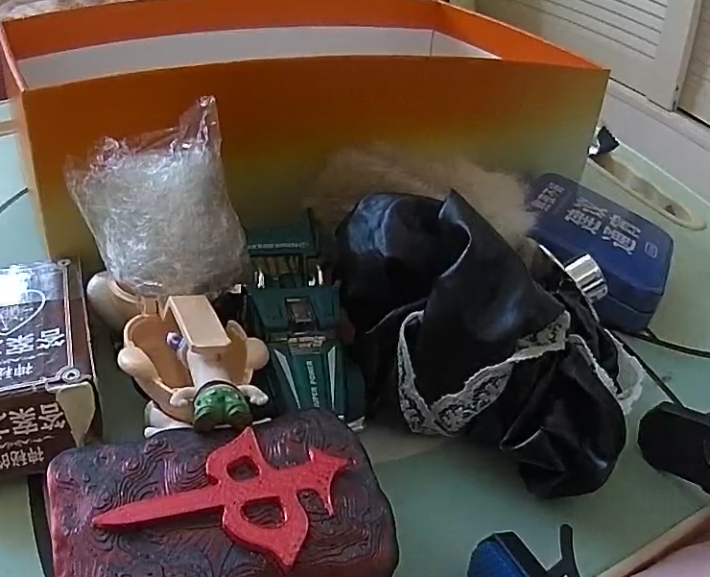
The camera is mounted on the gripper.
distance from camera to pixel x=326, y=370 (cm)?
Pixel x=326, y=370 sits about 12.6 centimeters away.
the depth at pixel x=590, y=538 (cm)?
Maybe 12.6 centimeters.
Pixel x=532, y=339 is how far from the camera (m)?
About 0.122 meters from the camera.
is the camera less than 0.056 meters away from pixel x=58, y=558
no
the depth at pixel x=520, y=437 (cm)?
It's roughly 12.2 centimeters from the lens.
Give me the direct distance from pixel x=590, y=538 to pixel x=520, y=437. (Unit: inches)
I get 1.4 inches.
